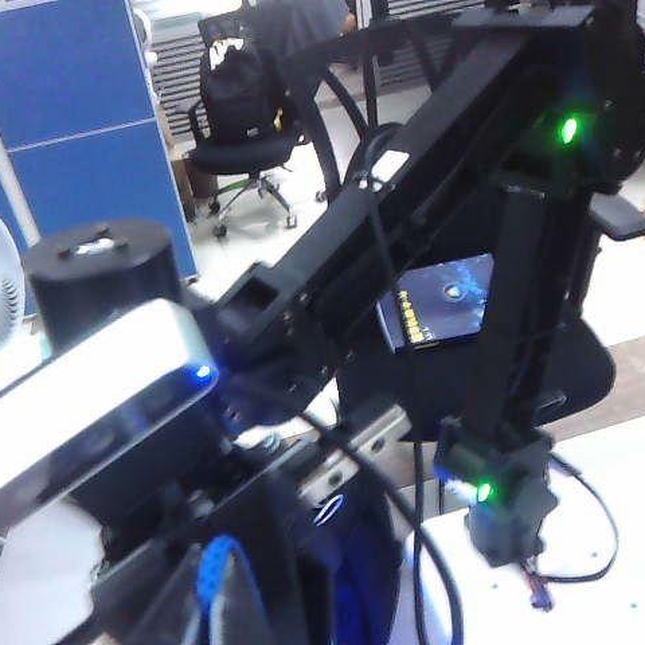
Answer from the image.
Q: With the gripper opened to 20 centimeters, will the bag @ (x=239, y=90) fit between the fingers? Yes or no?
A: No.
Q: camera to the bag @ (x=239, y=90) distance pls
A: 257.6 centimeters.
